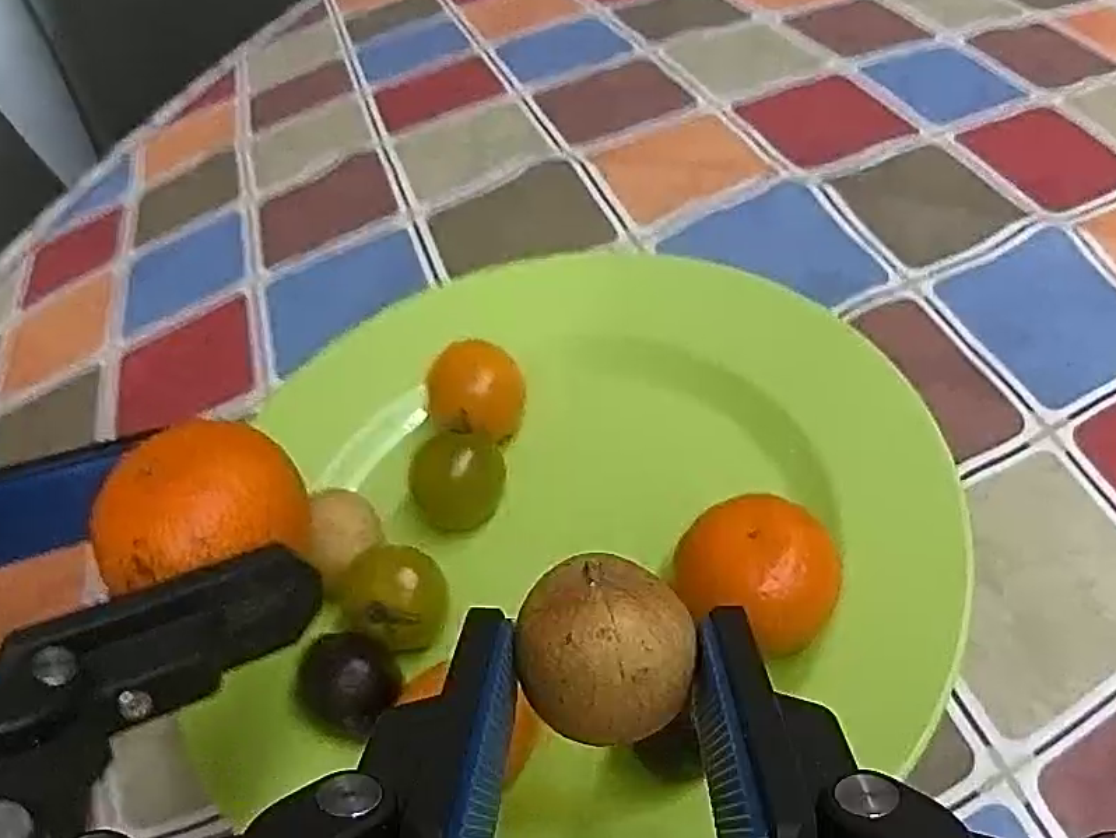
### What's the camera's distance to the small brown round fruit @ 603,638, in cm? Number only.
11

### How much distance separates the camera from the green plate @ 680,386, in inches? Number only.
10

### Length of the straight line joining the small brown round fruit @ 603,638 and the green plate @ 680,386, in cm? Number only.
16

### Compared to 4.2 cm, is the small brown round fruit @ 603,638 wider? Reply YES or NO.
NO.

